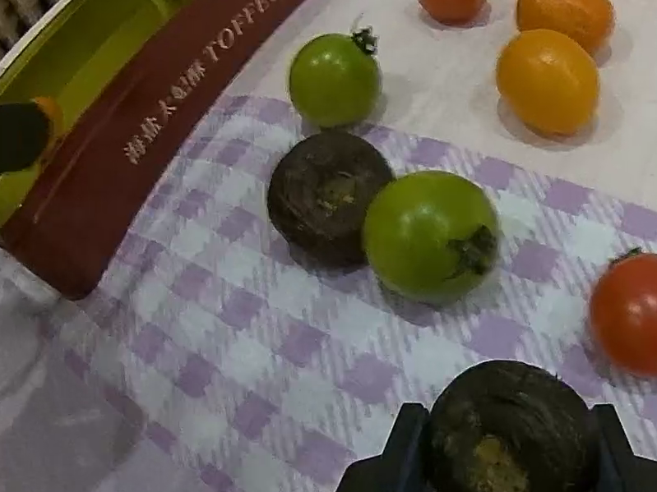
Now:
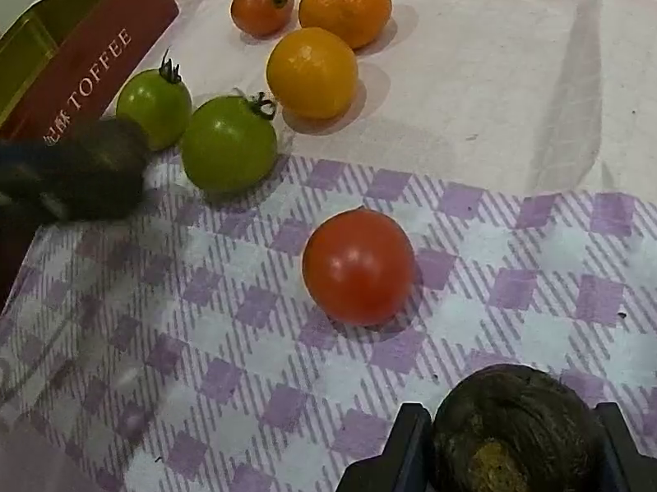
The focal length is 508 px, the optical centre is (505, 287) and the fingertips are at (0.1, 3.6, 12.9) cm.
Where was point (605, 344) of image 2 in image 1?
out of view
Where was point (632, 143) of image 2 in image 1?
out of view
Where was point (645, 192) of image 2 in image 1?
out of view
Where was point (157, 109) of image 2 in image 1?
[347, 80]
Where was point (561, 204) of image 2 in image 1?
out of view
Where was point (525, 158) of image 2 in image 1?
out of view
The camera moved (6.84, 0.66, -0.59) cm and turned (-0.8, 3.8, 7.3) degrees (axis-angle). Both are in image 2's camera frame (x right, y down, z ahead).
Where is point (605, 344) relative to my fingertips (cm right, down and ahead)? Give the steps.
In image 1: out of view, so can't triangulate
Depth by eye ≈ 12.9 cm
Right of the camera = (x − centre x) × depth / focal length = (605 − 505) × 12.9 / 508 = 2.5 cm
Down from the camera = (y − centre y) × depth / focal length = (344 − 287) × 12.9 / 508 = 1.4 cm
Offset = (right, down, depth) − fingertips = (2.5, 1.4, 12.9) − (0.1, 3.6, 12.9) = (2.4, -2.2, 0.0) cm
Is that point where the fingertips would close? no
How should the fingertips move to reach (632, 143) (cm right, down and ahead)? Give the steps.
In image 1: out of view, so can't triangulate
Depth by eye ≈ 15.7 cm
Right of the camera ≈ 4.2 cm
Down from the camera ≈ -4.7 cm
Offset = (right, down, depth) − fingertips = (4.2, -4.7, 15.7) − (0.1, 3.6, 12.9) = (4.1, -8.3, 2.8) cm
Is that point where the fingertips would close? no
